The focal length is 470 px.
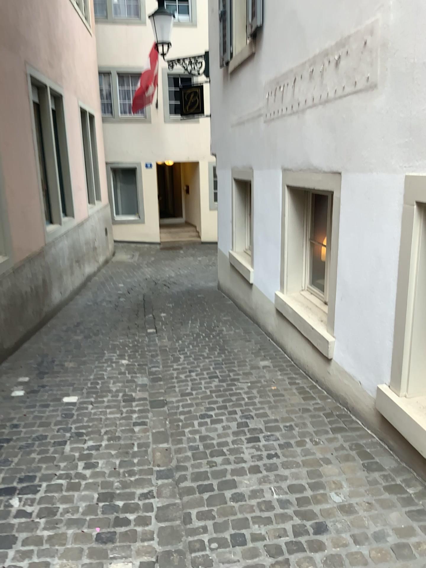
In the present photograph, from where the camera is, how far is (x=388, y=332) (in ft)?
8.46

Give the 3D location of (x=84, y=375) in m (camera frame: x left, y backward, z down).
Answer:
(1.09, -4.03, 0.83)

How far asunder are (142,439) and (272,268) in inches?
86.8

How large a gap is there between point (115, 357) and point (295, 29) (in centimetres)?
324

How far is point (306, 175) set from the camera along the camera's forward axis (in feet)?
13.6

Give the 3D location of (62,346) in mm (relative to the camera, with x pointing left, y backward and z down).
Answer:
(1521, -4793, 694)

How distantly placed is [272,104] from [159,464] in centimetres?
333

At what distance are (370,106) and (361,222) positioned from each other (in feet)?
2.16

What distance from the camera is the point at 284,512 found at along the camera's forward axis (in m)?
2.17

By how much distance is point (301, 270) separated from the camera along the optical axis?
449 centimetres

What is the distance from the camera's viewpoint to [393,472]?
240 cm

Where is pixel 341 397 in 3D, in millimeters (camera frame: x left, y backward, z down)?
(-891, -3248, 821)

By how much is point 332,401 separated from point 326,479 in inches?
37.3

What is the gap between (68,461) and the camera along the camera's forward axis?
2658 mm

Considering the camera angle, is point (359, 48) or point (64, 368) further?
point (64, 368)

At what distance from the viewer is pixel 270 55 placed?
4469 millimetres

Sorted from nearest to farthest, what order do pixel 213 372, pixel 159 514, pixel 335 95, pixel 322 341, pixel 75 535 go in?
pixel 75 535 → pixel 159 514 → pixel 335 95 → pixel 322 341 → pixel 213 372

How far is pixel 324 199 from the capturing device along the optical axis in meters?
4.43

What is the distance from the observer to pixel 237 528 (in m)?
2.10

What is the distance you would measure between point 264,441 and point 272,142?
9.28ft

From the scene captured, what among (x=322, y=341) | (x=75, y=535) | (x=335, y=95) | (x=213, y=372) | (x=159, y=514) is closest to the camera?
(x=75, y=535)

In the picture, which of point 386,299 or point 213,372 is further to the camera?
point 213,372
